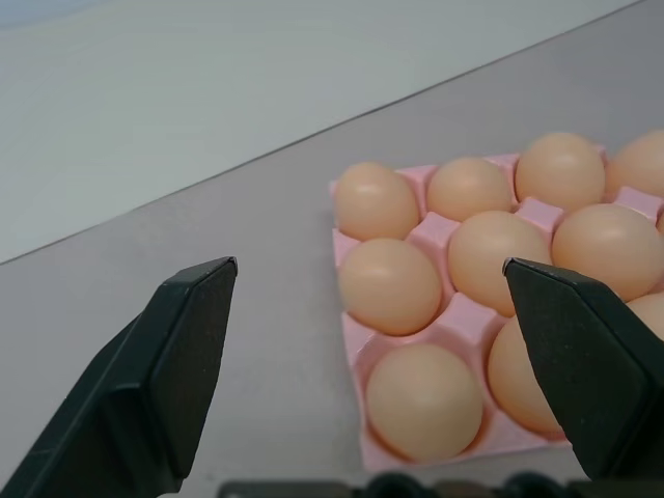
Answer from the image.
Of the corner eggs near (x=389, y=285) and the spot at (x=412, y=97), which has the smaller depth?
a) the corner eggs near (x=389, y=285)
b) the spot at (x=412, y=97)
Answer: a
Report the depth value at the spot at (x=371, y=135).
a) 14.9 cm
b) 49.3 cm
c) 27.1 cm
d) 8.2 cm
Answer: c
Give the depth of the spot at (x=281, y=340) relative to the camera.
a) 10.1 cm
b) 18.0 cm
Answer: b
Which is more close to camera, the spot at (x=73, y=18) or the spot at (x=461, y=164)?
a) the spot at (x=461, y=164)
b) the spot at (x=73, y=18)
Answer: a
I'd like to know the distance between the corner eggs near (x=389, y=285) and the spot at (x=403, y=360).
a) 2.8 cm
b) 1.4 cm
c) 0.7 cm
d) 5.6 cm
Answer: a
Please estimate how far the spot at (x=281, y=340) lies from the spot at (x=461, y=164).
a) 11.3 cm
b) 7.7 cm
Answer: a
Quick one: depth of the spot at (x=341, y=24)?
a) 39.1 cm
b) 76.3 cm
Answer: a
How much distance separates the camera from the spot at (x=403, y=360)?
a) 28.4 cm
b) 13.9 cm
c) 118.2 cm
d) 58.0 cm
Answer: b
